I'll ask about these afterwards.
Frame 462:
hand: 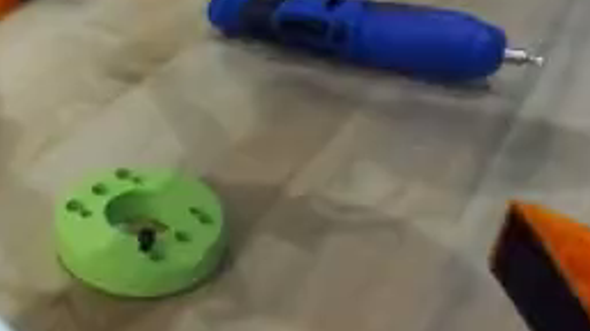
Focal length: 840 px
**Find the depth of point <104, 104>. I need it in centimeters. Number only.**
54.4

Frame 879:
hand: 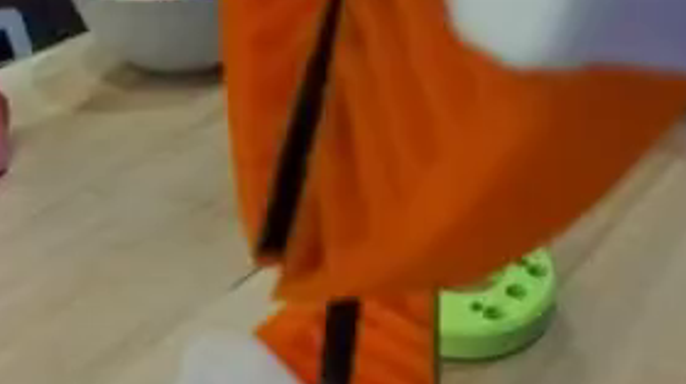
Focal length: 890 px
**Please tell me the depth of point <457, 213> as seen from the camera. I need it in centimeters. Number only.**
10.4

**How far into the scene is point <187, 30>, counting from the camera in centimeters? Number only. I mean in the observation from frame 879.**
61.3

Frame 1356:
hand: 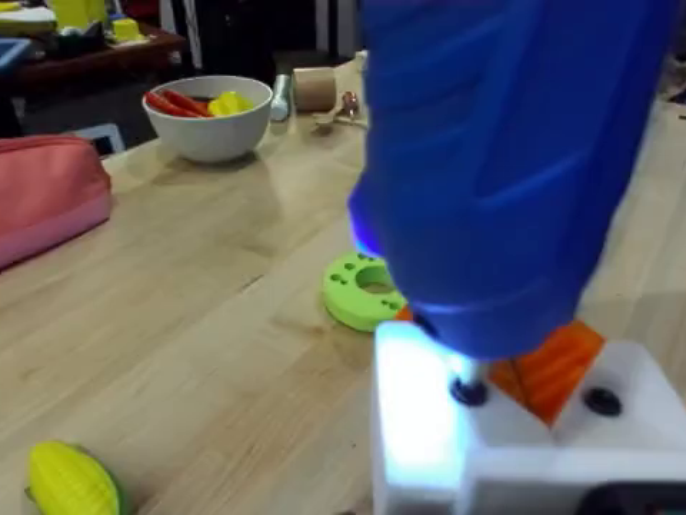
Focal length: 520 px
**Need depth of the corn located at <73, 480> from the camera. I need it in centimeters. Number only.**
27.6

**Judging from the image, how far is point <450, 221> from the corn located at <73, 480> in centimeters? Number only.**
27.1

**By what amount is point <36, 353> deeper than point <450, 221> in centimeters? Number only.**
29.1

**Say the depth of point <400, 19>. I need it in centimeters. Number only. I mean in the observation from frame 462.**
59.5

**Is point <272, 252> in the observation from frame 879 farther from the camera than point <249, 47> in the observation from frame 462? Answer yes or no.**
No

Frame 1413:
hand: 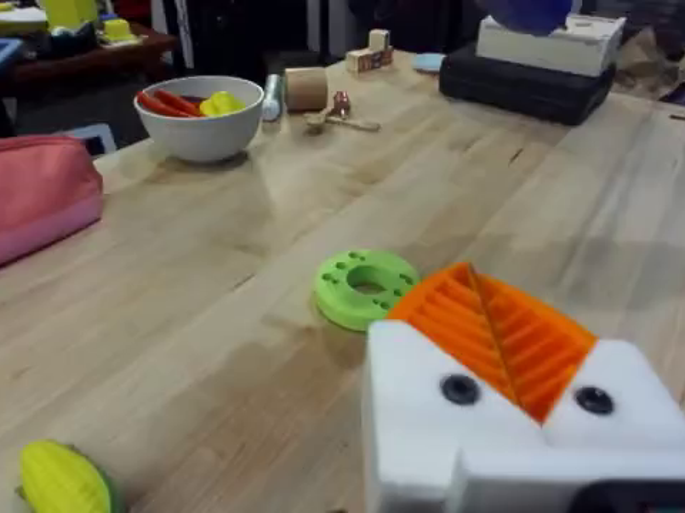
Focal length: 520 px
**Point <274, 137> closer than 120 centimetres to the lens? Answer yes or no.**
Yes

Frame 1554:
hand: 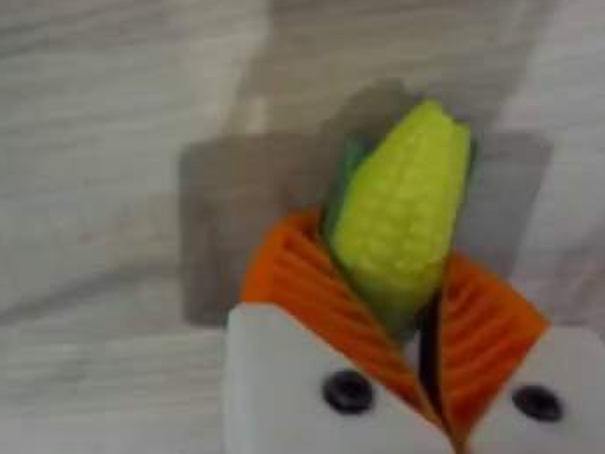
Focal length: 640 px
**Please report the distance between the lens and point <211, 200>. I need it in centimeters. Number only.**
19.0

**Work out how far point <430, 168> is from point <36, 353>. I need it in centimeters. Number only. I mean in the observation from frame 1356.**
39.2

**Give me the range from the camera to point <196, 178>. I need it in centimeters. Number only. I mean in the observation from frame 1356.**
61.9

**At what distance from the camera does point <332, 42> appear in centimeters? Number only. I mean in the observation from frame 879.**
13.1

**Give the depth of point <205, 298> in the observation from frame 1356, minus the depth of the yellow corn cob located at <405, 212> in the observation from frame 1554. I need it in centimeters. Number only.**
26.3

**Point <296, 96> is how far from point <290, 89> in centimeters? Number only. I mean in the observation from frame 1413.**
1.3

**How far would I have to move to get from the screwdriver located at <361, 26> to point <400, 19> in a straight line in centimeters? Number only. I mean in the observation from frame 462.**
2.5

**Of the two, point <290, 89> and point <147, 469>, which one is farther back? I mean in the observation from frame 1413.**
point <290, 89>

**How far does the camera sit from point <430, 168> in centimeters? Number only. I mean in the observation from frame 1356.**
9.9

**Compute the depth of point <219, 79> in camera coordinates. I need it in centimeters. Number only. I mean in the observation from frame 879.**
65.4

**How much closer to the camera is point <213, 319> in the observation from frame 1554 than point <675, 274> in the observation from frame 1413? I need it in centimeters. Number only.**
26.0

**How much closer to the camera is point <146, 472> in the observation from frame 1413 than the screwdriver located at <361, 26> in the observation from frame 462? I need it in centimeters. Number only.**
28.8

